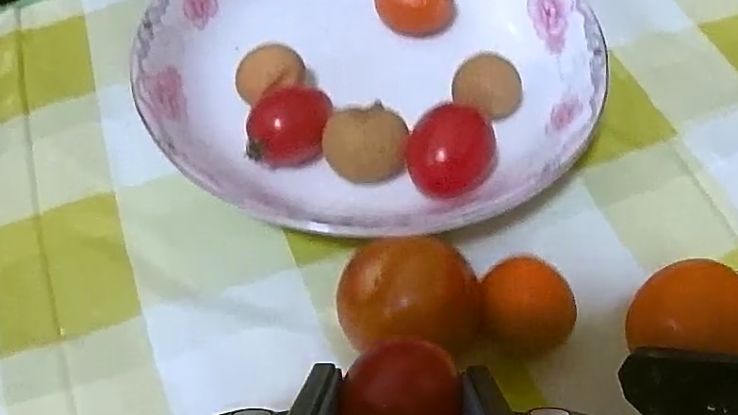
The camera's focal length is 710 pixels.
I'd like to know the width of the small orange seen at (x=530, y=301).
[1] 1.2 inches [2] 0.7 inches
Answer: 1
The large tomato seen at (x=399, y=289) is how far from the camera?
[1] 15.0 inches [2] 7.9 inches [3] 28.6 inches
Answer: 2
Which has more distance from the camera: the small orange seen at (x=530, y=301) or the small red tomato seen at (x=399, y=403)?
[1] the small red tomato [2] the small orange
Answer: 2
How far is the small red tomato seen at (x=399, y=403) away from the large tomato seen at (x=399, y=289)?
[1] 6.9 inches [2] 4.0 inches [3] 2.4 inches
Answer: 3
